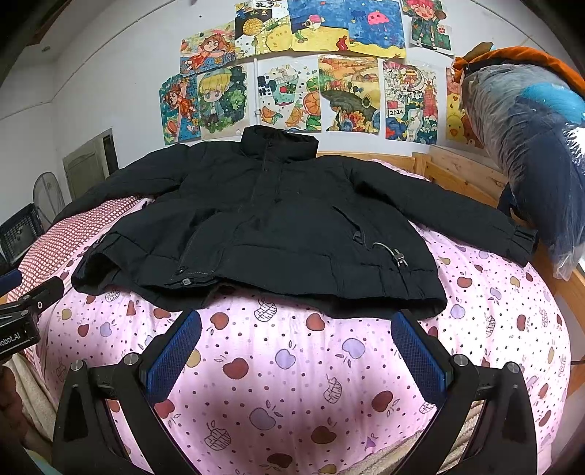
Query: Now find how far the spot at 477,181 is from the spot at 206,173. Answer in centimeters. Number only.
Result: 75.3
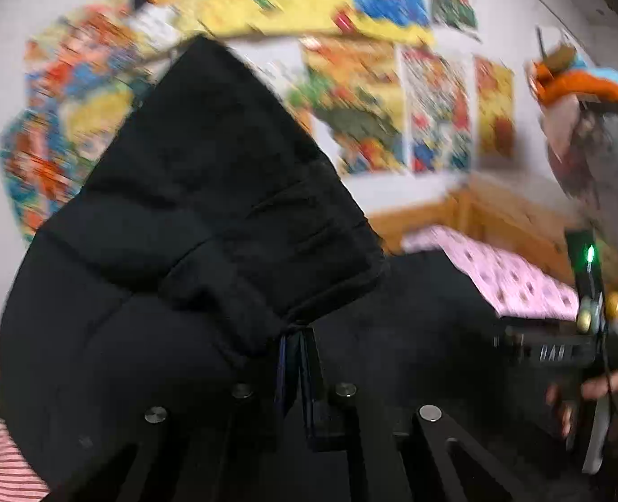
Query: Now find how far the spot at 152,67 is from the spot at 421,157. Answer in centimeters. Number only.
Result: 68.4
